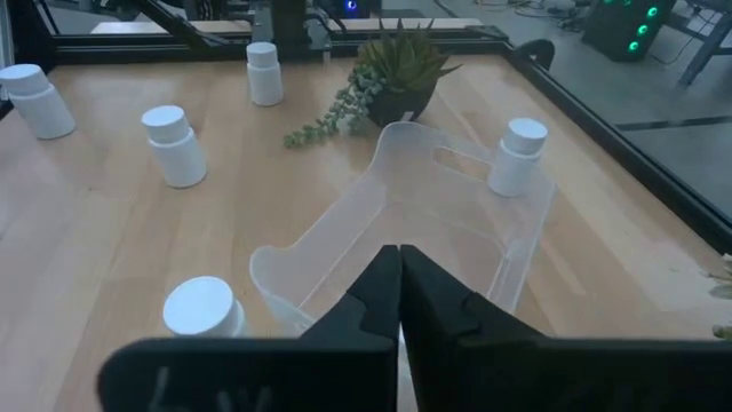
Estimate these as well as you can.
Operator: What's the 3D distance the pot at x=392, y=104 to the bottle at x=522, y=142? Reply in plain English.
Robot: Measured point to point, the pot at x=392, y=104 and the bottle at x=522, y=142 are 150 mm apart.
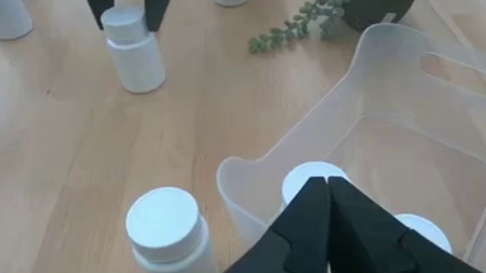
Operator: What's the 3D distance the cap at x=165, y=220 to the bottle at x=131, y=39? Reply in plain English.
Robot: Measured point to point, the cap at x=165, y=220 and the bottle at x=131, y=39 are 196 mm apart.
